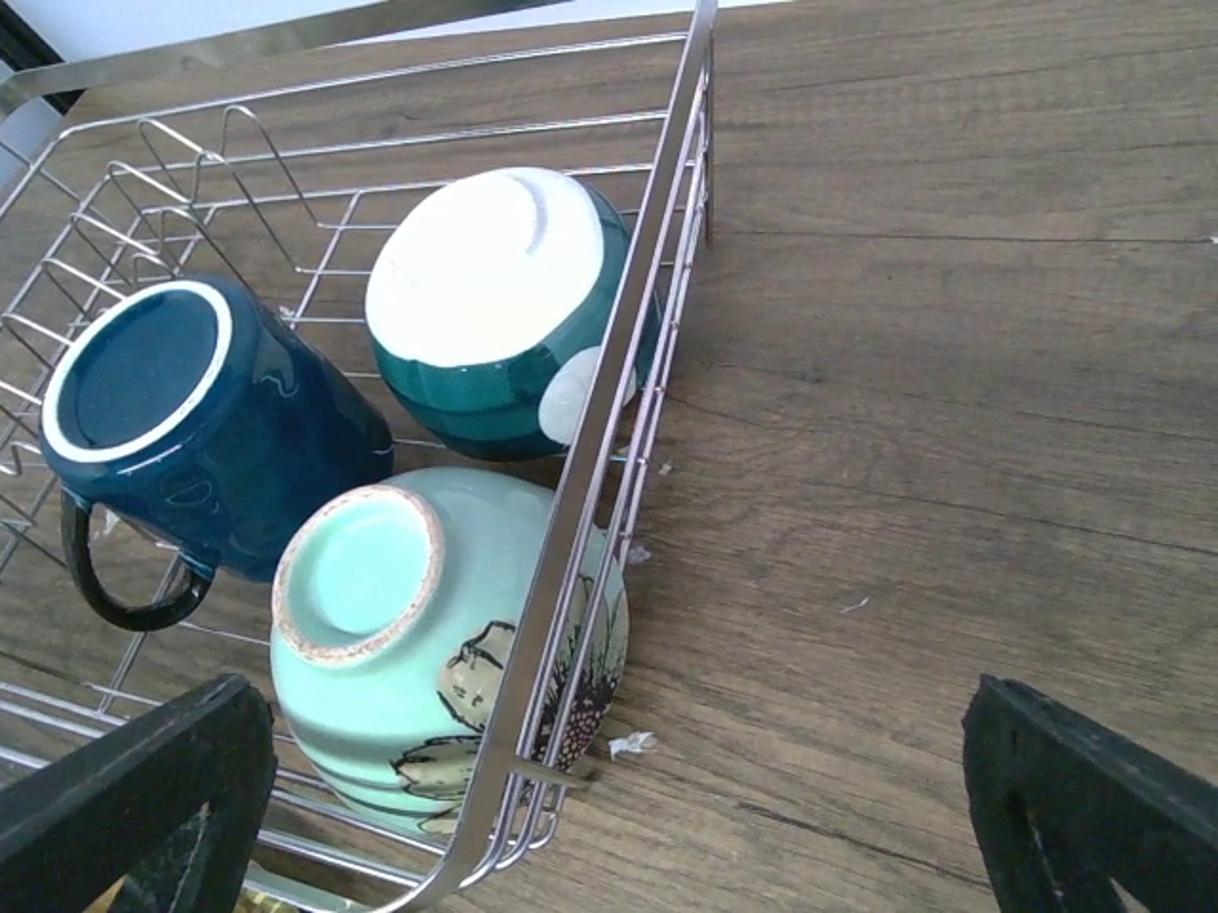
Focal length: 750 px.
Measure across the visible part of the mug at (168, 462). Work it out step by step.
Real span ~ 10.6 cm
Endpoints: (65, 554), (304, 342)
Apparent span = sqrt((304 - 65)**2 + (554 - 342)**2) = 319 px
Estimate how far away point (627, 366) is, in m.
0.194
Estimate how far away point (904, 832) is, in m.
0.212
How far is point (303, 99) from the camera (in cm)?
52.2
